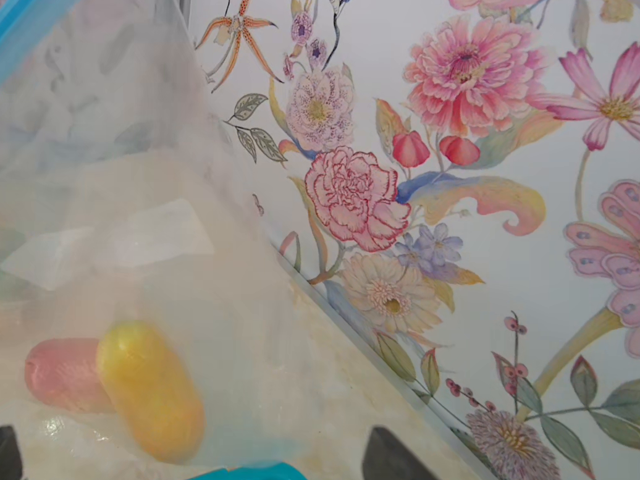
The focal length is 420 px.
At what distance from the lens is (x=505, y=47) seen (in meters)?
0.418

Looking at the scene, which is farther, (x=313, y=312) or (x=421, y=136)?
(x=313, y=312)

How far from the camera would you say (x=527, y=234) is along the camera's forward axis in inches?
18.21

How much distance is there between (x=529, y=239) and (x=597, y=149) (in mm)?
91

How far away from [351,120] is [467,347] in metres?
0.278

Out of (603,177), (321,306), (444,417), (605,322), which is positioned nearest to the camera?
(603,177)

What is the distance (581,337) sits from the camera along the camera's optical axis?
18.26 inches

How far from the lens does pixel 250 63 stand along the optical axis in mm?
622

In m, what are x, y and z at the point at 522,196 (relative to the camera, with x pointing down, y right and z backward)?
(-0.039, 0.175, -0.452)

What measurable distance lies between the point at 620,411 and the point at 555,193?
0.190 metres

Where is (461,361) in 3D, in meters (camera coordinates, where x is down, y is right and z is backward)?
(0.128, 0.150, -0.550)

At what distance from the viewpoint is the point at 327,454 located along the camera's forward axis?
48.5 centimetres

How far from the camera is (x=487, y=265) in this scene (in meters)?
0.497

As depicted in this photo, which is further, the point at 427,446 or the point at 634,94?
the point at 427,446

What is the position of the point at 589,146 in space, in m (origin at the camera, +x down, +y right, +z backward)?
(-0.072, 0.206, -0.409)

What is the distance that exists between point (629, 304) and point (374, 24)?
0.332 metres

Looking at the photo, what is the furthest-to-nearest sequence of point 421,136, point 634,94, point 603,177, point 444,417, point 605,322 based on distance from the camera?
point 444,417 → point 421,136 → point 605,322 → point 603,177 → point 634,94

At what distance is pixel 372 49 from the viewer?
0.492m

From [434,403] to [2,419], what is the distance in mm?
515

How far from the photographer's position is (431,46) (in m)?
0.454

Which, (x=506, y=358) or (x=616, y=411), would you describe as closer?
(x=616, y=411)

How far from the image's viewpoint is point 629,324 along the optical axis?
17.26 inches

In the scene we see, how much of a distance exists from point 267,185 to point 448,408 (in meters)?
0.374
